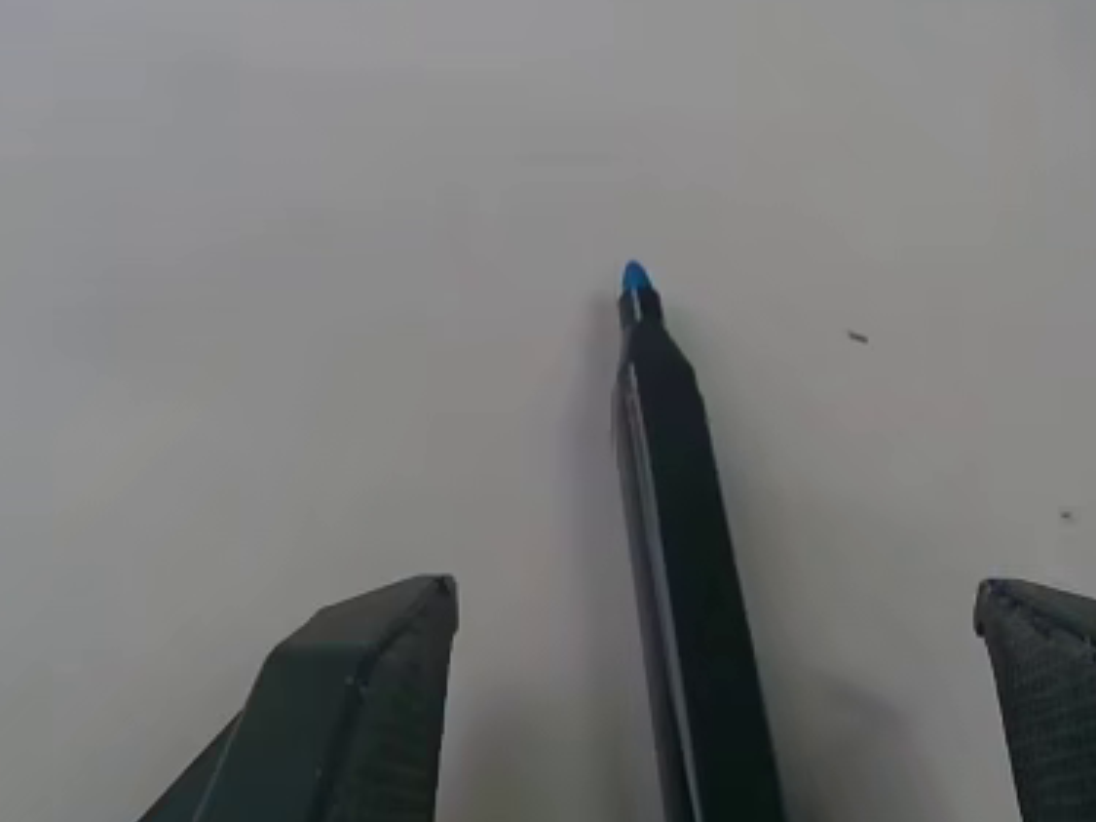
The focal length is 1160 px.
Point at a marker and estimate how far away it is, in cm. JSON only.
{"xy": [708, 785], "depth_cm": 9.9}
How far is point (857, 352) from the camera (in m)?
0.140
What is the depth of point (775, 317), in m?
0.141
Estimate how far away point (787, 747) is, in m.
0.110
